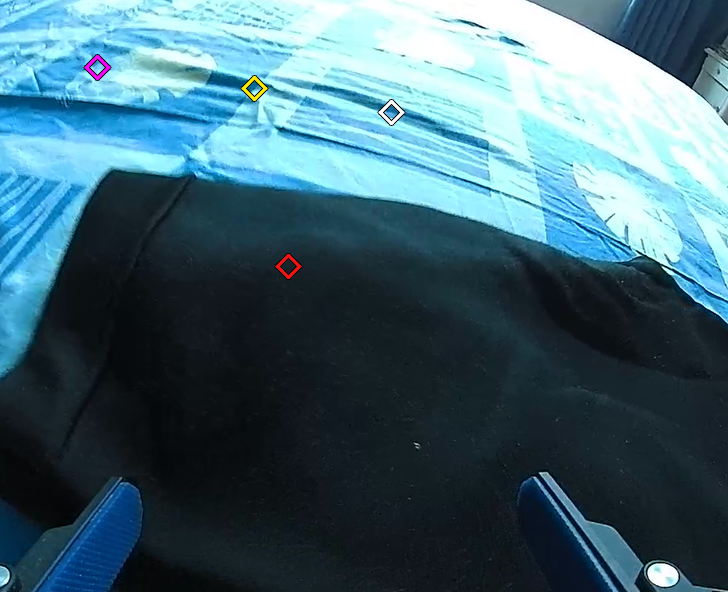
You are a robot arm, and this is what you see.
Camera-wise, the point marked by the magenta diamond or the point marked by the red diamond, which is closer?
point marked by the red diamond

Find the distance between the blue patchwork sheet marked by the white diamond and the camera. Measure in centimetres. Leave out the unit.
34.4

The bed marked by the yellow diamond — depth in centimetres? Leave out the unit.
33.2

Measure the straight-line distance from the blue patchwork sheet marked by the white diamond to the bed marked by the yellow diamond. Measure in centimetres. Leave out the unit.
10.9

